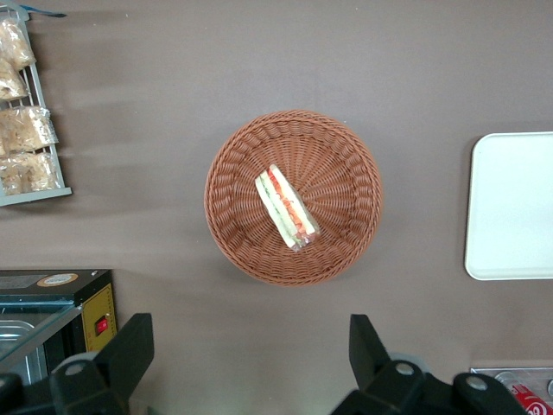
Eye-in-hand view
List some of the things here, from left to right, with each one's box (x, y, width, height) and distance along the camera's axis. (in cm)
packaged bread: [0, 106, 58, 46]; 55.5 cm
packaged bread: [0, 158, 23, 37]; 54.7 cm
clear plastic tray: [0, 320, 47, 65]; 53.0 cm
black yellow toaster oven: [0, 270, 118, 114]; 49.0 cm
packaged bread: [10, 152, 50, 41]; 57.2 cm
brown wicker basket: [205, 110, 178, 176]; 58.8 cm
wrapped sandwich: [255, 164, 65, 88]; 49.4 cm
white rectangular tray: [465, 132, 88, 148]; 60.6 cm

